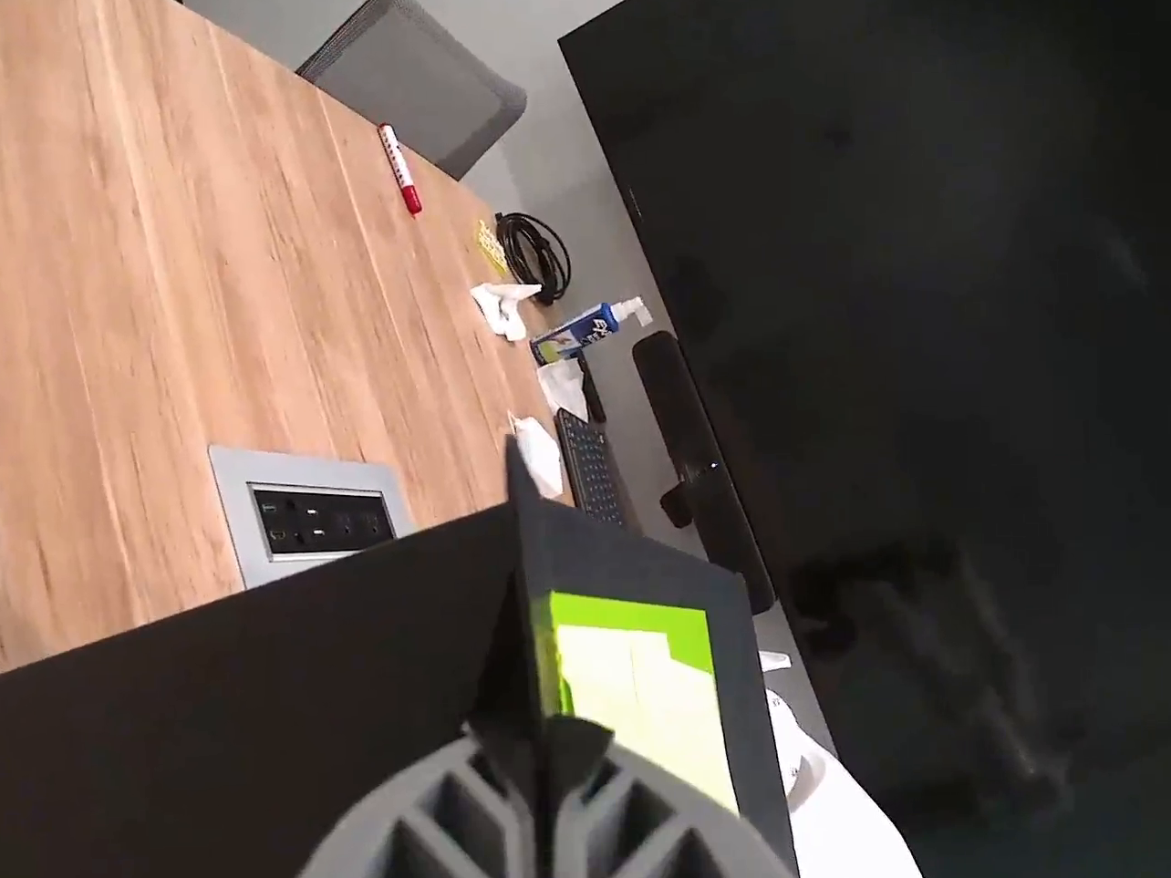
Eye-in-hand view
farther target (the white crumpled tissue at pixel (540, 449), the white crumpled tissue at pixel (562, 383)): the white crumpled tissue at pixel (562, 383)
